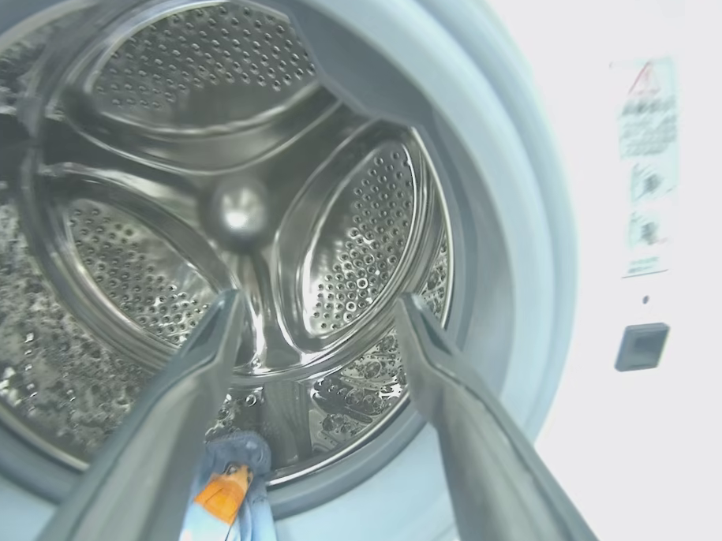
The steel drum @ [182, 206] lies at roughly 16.1 centimeters from the camera.
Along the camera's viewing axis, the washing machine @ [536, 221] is 13.7 centimeters out.
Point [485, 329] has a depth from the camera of 16.2 centimeters.
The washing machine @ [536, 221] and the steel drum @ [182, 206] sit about 13.9 centimeters from each other.
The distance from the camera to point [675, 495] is 18.0 centimeters.
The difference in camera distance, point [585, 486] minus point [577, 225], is 4.5 centimeters.
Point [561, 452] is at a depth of 18.2 centimeters.
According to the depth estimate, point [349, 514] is 19.6 centimeters from the camera.
